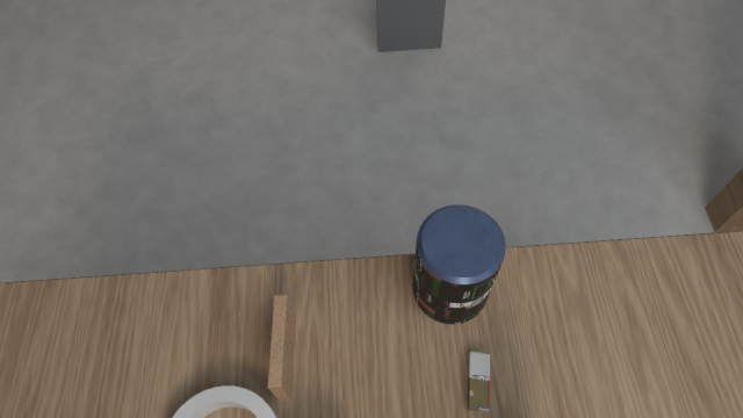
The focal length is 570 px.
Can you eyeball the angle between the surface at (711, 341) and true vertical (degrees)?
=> 90
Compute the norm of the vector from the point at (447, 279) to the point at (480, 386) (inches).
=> 5
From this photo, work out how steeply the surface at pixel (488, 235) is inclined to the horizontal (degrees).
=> 0
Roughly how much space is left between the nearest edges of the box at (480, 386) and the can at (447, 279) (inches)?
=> 1
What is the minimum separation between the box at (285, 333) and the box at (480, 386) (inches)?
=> 6
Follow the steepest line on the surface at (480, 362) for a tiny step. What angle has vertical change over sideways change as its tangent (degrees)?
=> 0
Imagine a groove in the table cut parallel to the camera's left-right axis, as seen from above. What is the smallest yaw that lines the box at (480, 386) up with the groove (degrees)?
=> 84
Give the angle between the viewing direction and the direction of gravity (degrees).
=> 30
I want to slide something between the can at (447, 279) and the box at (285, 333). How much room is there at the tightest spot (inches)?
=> 5
